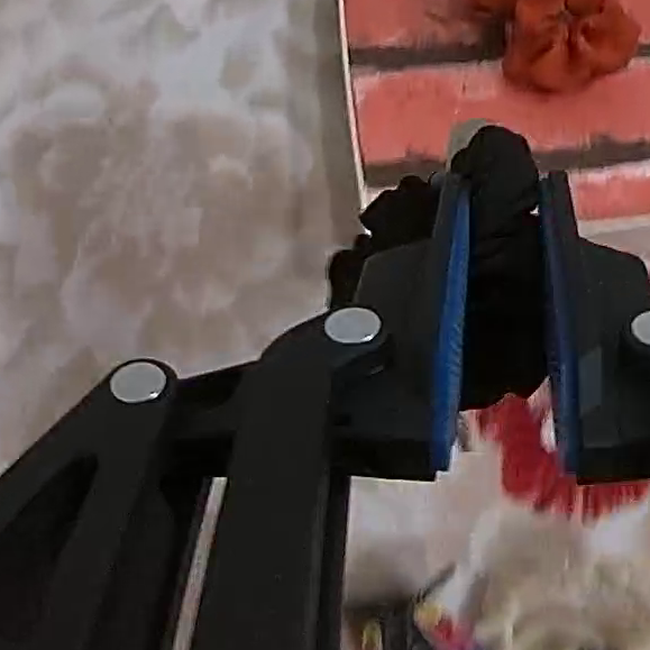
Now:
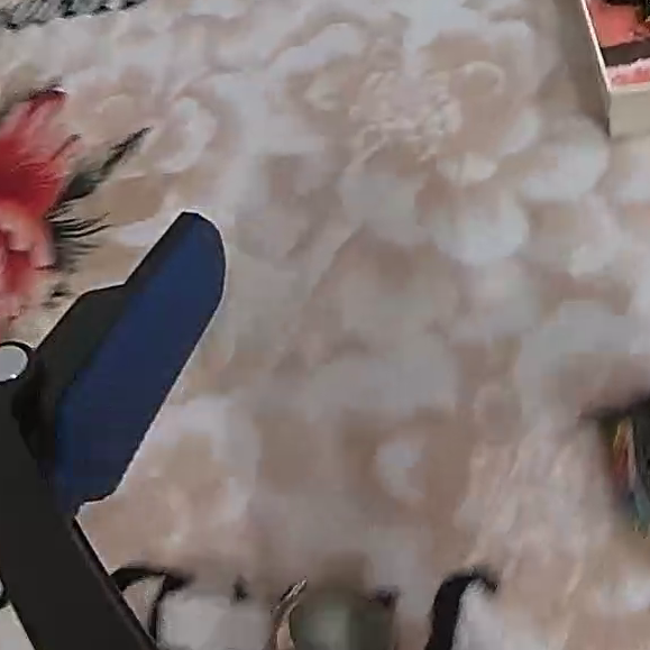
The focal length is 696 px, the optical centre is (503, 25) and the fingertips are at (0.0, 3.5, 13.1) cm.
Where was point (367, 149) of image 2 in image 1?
[95, 251]
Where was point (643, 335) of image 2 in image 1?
[397, 517]
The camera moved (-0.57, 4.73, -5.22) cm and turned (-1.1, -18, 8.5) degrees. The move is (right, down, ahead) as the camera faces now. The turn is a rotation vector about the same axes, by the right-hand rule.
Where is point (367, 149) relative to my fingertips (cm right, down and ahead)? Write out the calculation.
In image 1: (95, 251)
Lens distortion: too large to triangulate
Depth by eye ≈ 33.9 cm
Right of the camera ≈ -6.8 cm
Down from the camera ≈ 6.2 cm
From the fingertips = (right, down, depth) - fingertips = (-6.8, 6.2, 33.9) - (0.0, 3.5, 13.1) = (-6.8, 2.7, 20.8) cm
Between the fingers? no
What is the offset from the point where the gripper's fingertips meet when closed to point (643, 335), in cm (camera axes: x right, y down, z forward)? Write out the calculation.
In image 1: (397, 517)
Lens distortion: too large to triangulate
Depth by eye ≈ 25.4 cm
Right of the camera ≈ 5.6 cm
Down from the camera ≈ 12.4 cm
From the fingertips = (right, down, depth) - fingertips = (5.6, 12.4, 25.4) - (0.0, 3.5, 13.1) = (5.6, 8.9, 12.3) cm
Between the fingers? no
